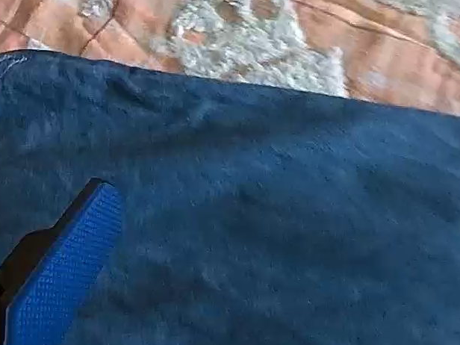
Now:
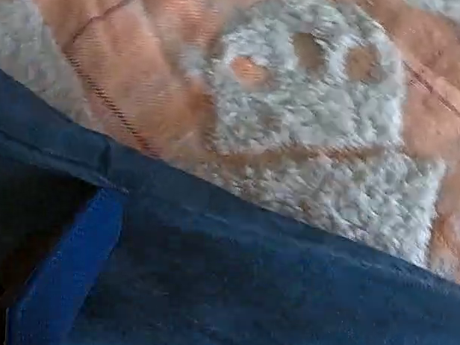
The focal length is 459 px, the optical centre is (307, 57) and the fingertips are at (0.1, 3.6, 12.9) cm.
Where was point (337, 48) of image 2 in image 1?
[244, 3]
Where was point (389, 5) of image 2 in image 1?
out of view
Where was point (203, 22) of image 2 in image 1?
[158, 18]
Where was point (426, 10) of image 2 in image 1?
out of view
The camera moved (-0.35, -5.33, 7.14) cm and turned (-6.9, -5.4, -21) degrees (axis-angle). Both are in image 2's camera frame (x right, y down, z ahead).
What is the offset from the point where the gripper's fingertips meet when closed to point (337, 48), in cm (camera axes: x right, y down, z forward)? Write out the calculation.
Match in image 1: (244, 3)
Lens distortion: small
Without the rotation = (244, 3) rotated by (6.9, 5.4, 21) degrees = (320, -64)
Disparity in y = -64 − 48 = -112 px
Pixels from centre = -64 − 57 = -121 px
Depth = (focal length × move down − pixels from centre × move ahead) / disparity = (459 × (-5.33) − (-121) × 7.14) / (-112) = (-2446.47 − (-863.94)) / (-112) = -1582.53 / (-112) = 14.1 cm
Right of the camera = (x − centre x) × depth / focal length = (337 − 307) × 14.1 / 459 = 0.9 cm
Down from the camera = (y − centre y) × depth / focal length = (48 − 57) × 14.1 / 459 = -0.3 cm
From the fingertips = (right, down, depth) − fingertips = (0.9, -0.3, 14.1) − (0.1, 3.6, 12.9) = (0.8, -3.9, 1.2) cm
If I closed now, would that point be between the fingertips? no
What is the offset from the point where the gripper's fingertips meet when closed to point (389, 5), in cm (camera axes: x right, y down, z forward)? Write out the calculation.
Match in image 1: out of view, so can't triangulate
Estimated depth ≈ 15.2 cm
Right of the camera = (x − centre x) × depth / focal length = (389 − 307) × 15.2 / 459 = 2.7 cm
Down from the camera = (y − centre y) × depth / focal length = (5 − 57) × 15.2 / 459 = -1.7 cm
From the fingertips = (right, down, depth) − fingertips = (2.7, -1.7, 15.2) − (0.1, 3.6, 12.9) = (2.6, -5.3, 2.3) cm
If I closed now, would that point be between the fingertips? no
